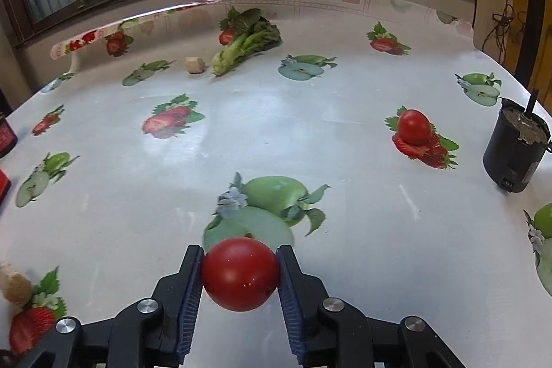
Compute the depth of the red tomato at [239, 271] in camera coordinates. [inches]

3.9 inches

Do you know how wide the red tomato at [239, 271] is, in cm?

3.0 centimeters

